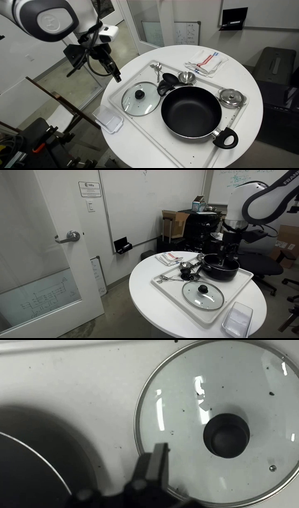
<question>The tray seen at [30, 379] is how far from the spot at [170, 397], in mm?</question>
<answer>187 mm</answer>
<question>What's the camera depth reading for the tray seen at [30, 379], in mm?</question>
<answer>433 mm</answer>
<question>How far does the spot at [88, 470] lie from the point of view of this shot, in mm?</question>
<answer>429 mm</answer>
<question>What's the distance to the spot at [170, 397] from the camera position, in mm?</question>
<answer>412 mm</answer>
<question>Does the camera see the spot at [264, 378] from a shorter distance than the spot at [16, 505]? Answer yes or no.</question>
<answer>yes</answer>
